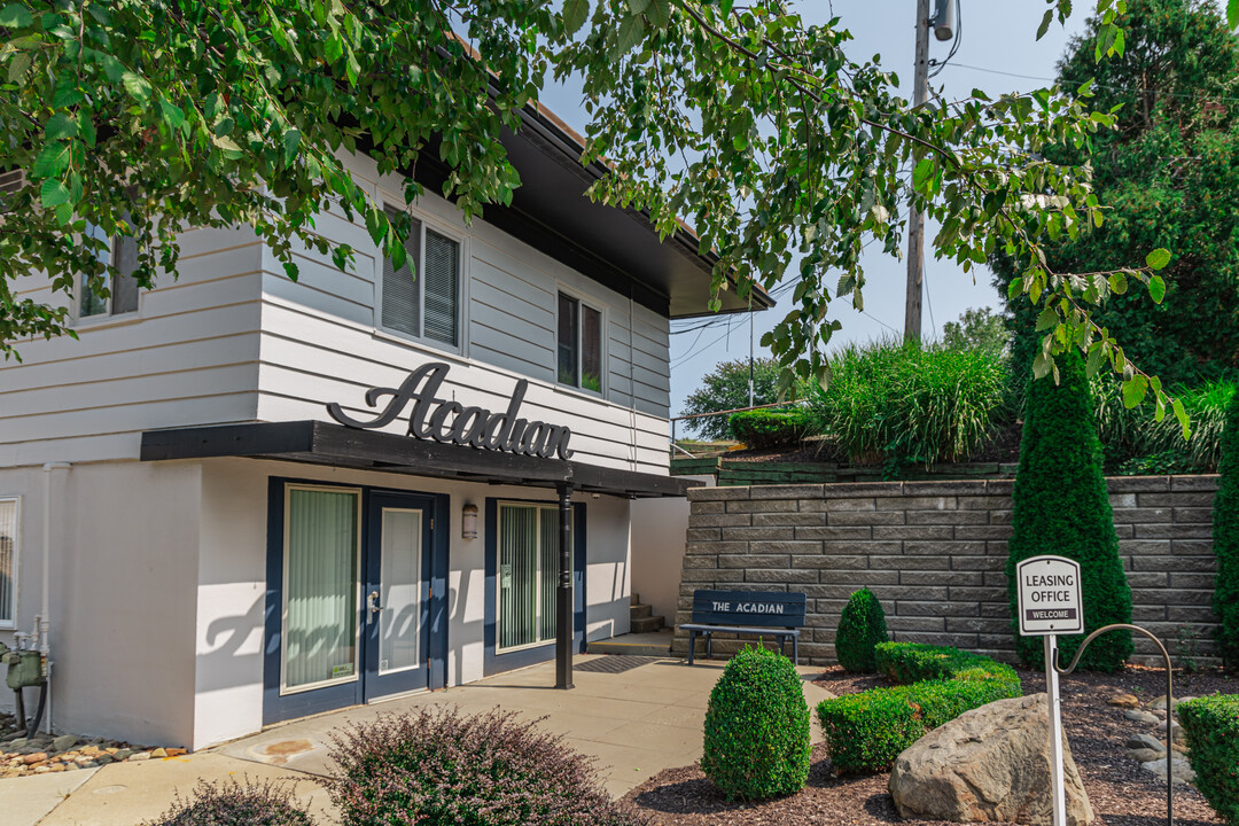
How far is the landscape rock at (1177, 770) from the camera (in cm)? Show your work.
Opposite edges: (1141, 766), (1195, 772)
True span ≈ 33.9 cm
Span in pixels = sqrt((1195 - 1141)^2 + (772 - 766)^2) = 54 px
Focal length ≈ 870 px
Depth = focal length * true span / span in pixels = 870 * 33.9 / 54 = 546.2 cm
